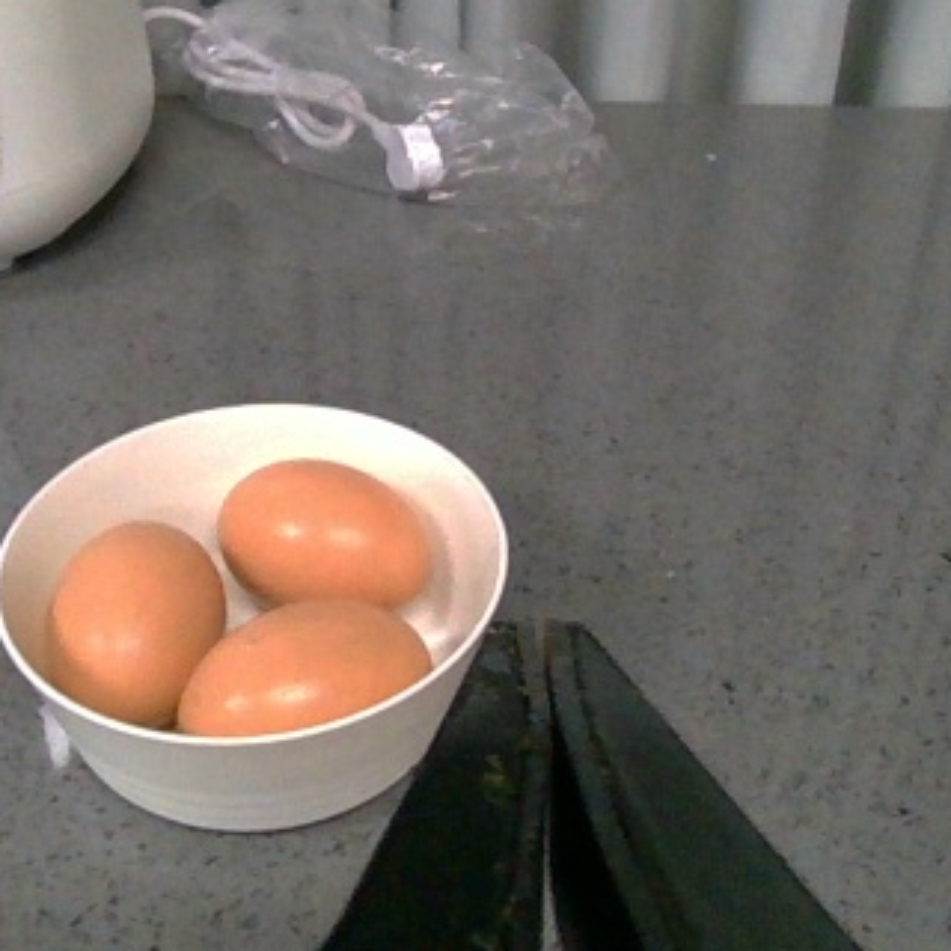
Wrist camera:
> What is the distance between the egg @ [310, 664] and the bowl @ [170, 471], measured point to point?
3.4in.
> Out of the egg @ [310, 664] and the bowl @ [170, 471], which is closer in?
The egg.
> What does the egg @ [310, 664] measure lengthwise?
2.1in.
